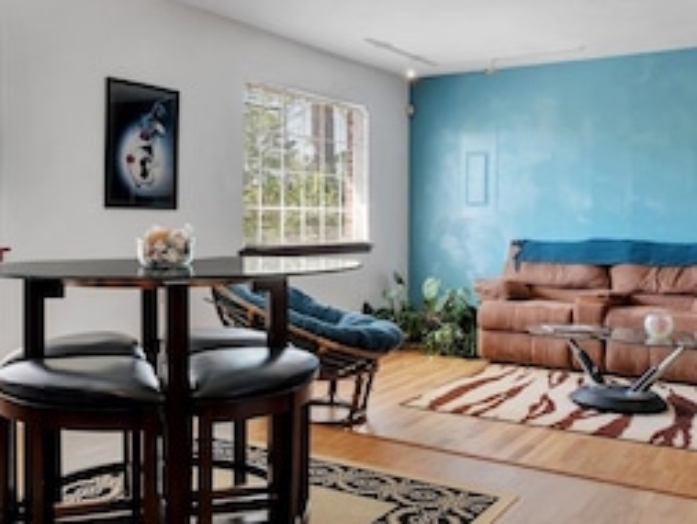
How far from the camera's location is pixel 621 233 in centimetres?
690

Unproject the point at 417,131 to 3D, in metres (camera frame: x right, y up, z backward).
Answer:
(0.70, 1.37, -7.84)

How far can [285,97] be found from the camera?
6.19 m

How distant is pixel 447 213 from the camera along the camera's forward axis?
7688mm

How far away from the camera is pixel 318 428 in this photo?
4174 mm

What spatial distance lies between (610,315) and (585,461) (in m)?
2.47

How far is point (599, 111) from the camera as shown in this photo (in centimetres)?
687

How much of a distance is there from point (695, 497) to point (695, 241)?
3.82 metres

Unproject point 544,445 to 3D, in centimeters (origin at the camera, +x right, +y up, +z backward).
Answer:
(98, -91, -399)

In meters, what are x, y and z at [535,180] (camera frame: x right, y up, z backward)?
(1.74, 0.79, -7.21)

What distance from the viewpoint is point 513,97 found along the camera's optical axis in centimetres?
726

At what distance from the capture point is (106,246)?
4.55 m

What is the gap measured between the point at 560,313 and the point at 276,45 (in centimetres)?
305

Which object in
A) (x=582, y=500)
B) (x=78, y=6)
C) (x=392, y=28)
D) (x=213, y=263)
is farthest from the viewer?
(x=392, y=28)

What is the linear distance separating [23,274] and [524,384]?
407 cm

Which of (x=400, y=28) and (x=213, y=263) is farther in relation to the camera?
(x=400, y=28)

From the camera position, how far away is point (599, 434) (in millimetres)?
4218

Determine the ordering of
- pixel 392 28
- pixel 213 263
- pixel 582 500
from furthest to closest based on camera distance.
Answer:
pixel 392 28 > pixel 582 500 > pixel 213 263

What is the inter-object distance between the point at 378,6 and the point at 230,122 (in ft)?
4.40

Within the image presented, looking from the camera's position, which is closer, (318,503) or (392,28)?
(318,503)

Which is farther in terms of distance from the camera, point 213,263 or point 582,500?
point 582,500

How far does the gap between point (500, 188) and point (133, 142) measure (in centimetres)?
392

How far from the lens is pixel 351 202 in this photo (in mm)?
7129
